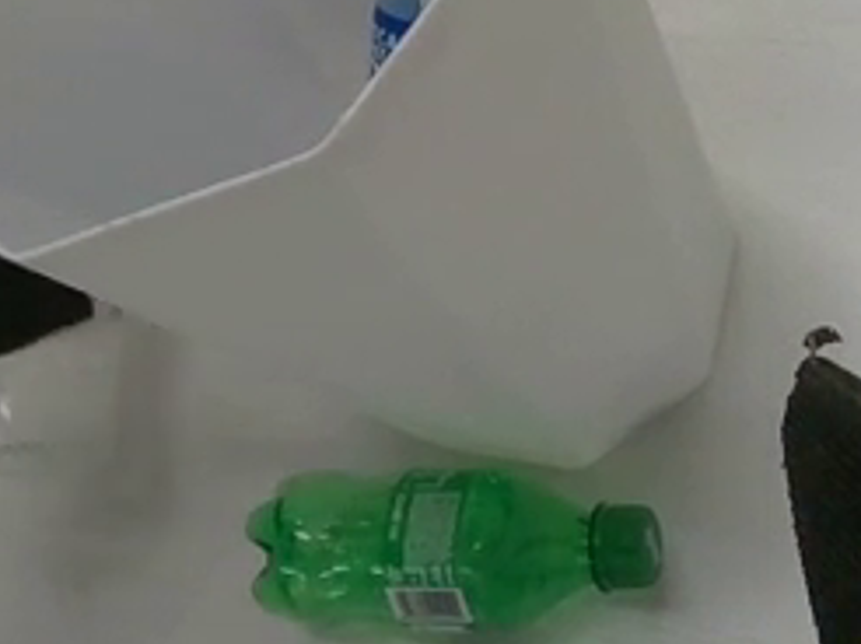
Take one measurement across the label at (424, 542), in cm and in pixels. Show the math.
Physical span ~ 5.5 cm
Edge pixels: (421, 473), (429, 623)
Span in the image = sqrt((429 - 421)**2 + (623 - 473)**2) = 150 px
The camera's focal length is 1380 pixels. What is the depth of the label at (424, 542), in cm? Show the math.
Depth = focal length * physical span / span in the image = 1380 * 5.5 / 150 = 50.6 cm
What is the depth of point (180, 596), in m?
0.612
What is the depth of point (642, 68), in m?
0.400
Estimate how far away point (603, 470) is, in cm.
54.8
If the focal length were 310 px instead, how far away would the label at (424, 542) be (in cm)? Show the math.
Depth = focal length * physical span / span in the image = 310 * 5.5 / 150 = 11.4 cm
